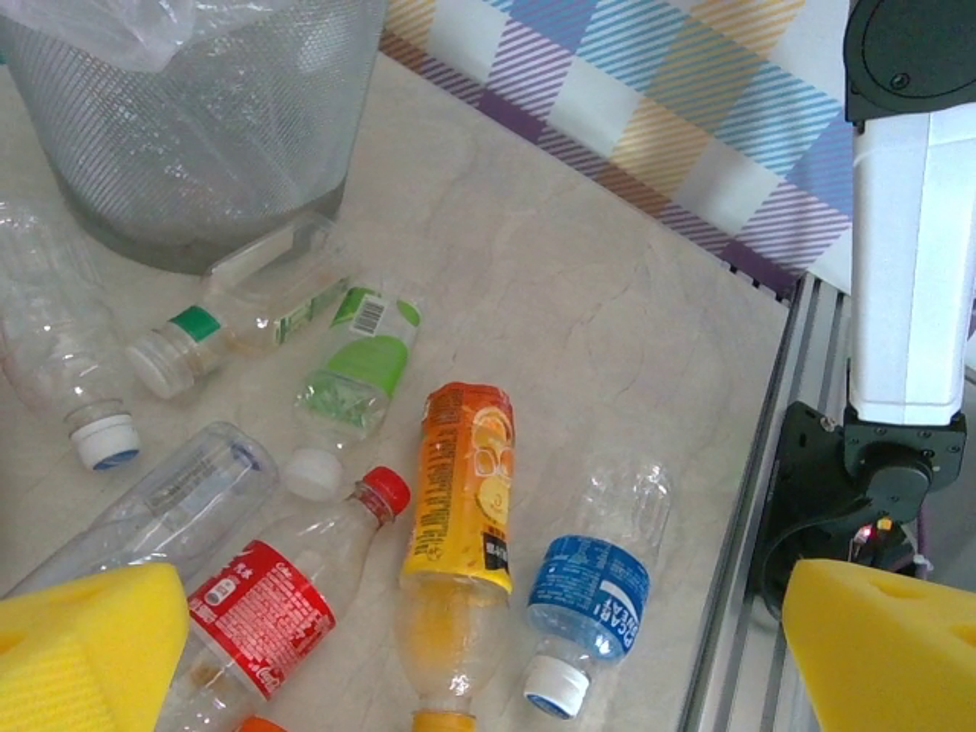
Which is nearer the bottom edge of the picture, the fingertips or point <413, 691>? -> Point <413, 691>
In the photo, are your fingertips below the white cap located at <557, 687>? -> No
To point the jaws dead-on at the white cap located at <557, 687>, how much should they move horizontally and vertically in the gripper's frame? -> Right 4.1 centimetres / down 21.5 centimetres
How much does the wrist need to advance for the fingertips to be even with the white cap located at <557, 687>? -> Roughly 13.9 centimetres
